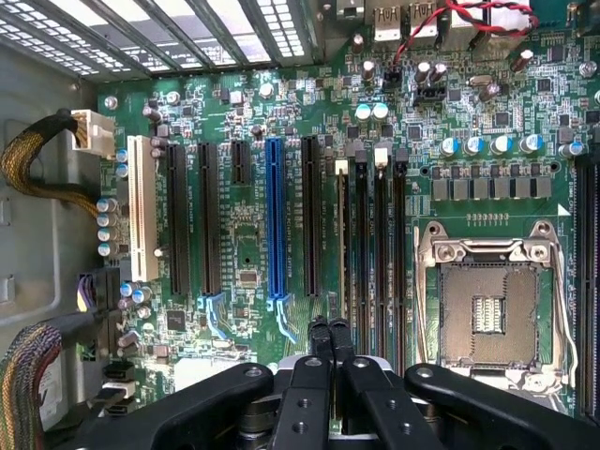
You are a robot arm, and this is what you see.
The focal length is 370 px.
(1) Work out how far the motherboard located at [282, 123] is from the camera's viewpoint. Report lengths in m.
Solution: 0.214 m from the camera.
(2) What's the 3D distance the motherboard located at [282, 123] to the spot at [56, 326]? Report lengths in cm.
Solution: Around 15.3 cm, point to point.
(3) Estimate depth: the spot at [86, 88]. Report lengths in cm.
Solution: Roughly 22.8 cm.
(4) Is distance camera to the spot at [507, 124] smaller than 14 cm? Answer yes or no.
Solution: No.
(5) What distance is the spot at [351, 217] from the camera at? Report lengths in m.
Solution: 0.209 m from the camera.
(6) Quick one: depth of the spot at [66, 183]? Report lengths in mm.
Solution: The spot at [66, 183] sits about 210 mm away.
